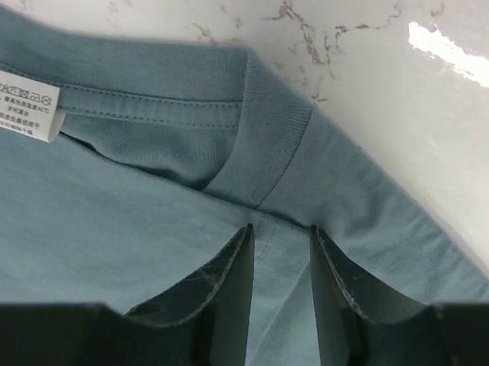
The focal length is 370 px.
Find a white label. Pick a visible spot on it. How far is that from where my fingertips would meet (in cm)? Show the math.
Where the fingertips would meet: at (280, 237), depth ≈ 14.9 cm
White label: at (19, 104), depth ≈ 13.0 cm
Forward = object depth - fingertip depth = 13.0 - 14.9 = -1.9 cm
Right of the fingertips ≈ -9.2 cm
Down from the fingertips ≈ -4.9 cm
Straight-line distance = √(forward² + right² + down²) = √((-1.9)² + (-9.2)² + (-4.9)²) = 10.6 cm
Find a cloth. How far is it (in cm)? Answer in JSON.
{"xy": [185, 145], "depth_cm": 14.6}
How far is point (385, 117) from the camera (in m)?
0.130
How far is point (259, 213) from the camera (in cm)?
15.0
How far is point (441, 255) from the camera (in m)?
0.147
